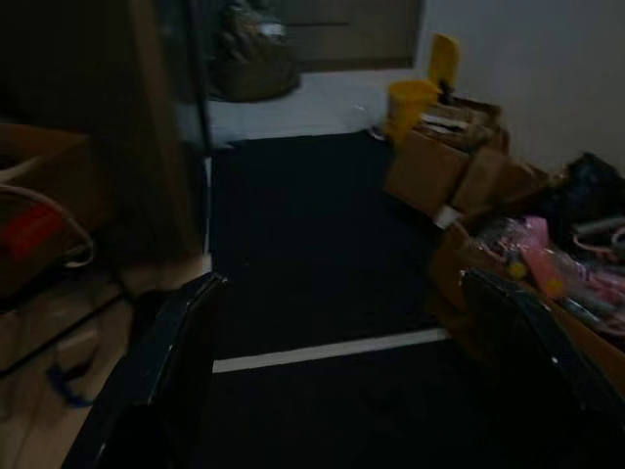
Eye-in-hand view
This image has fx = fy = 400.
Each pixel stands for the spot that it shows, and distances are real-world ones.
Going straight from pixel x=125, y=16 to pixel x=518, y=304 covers 97.9 cm.
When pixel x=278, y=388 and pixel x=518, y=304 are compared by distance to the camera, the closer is pixel x=518, y=304.
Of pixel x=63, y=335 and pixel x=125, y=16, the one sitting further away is pixel x=63, y=335.
